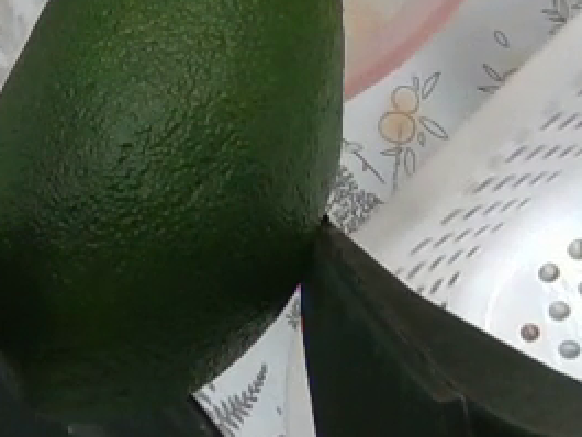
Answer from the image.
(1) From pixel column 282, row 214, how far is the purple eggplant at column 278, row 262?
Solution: I can't see the purple eggplant here.
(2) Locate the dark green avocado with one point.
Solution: column 163, row 124
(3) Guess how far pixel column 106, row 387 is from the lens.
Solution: 13 cm
